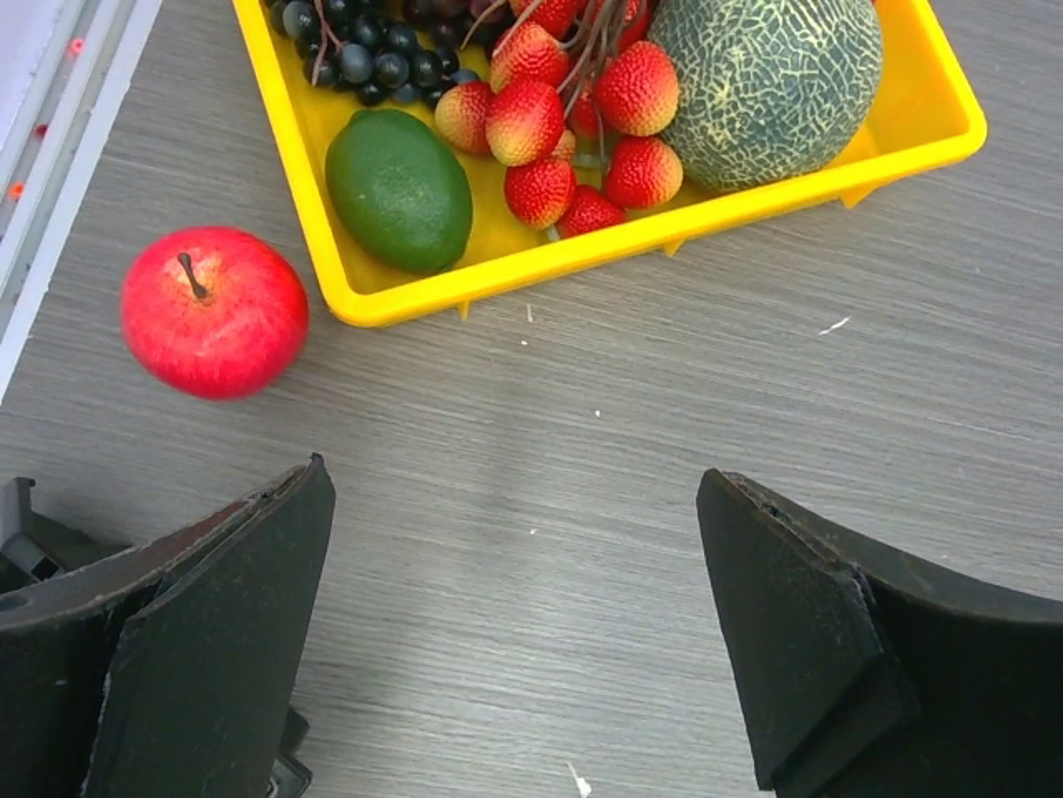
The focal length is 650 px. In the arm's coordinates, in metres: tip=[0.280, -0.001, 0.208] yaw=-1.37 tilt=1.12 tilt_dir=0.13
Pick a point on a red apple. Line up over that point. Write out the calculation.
Red apple: pixel (213, 311)
Spot straight below the gripper: (467, 526)
Gap right in the picture ≈ -0.112 m
Gap up in the picture ≈ 0.084 m
Picture right, in the arm's axes = (cos(yaw), sin(yaw)) = (cos(-1.37), sin(-1.37)) = (0.199, -0.980)
Picture up, in the arm's axes = (-sin(yaw), cos(yaw)) = (0.980, 0.199)
Move = gap right × picture right + gap up × picture up = -0.112 × (0.199, -0.980) + 0.084 × (0.980, 0.199) = (0.060, 0.126) m
Goal = tip + move = (0.280, -0.001) + (0.060, 0.126) = (0.340, 0.125) m
Distance to move = √(0.060² + 0.126²) = 0.140 m
Lined up before the move (within 0.02 m)? 0.140 ≥ 0.02, so no
